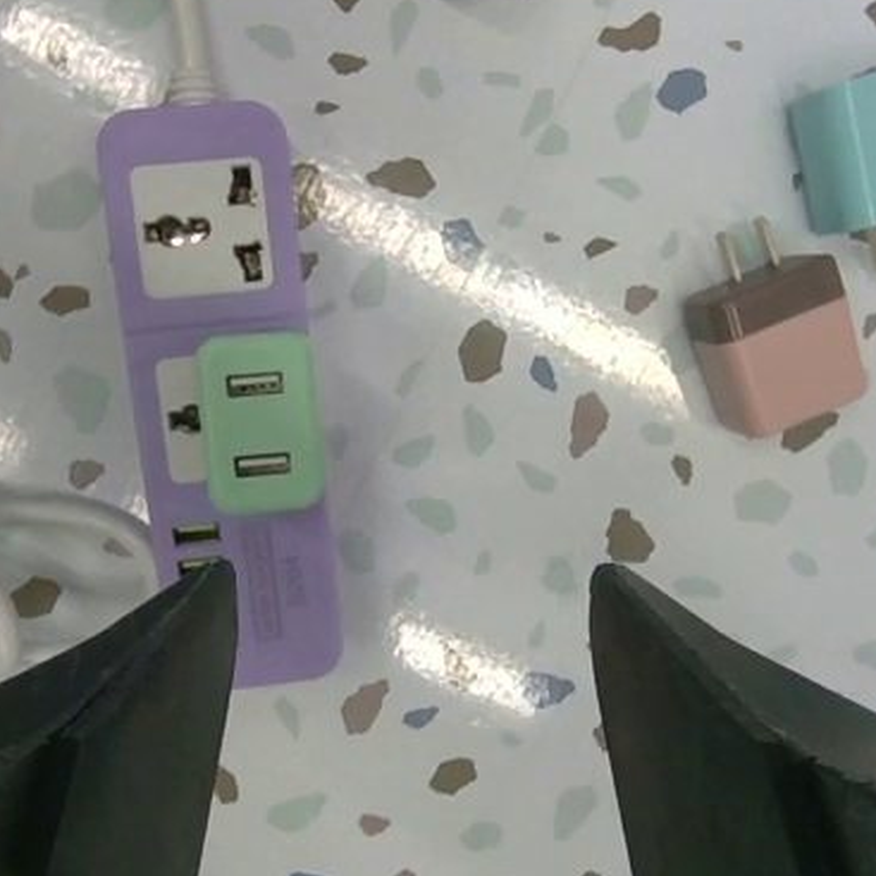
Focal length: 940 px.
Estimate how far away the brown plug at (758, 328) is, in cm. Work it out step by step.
Real span ~ 4.5 cm
Endpoints: (694, 352), (845, 298)
Span in the image = sqrt((845 - 694)**2 + (352 - 298)**2) = 160 px
Depth = focal length * real span / span in the image = 940 * 4.5 / 160 = 26.4 cm
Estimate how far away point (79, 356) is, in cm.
27.4
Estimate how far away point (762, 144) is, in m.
0.287
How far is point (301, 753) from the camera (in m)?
0.305
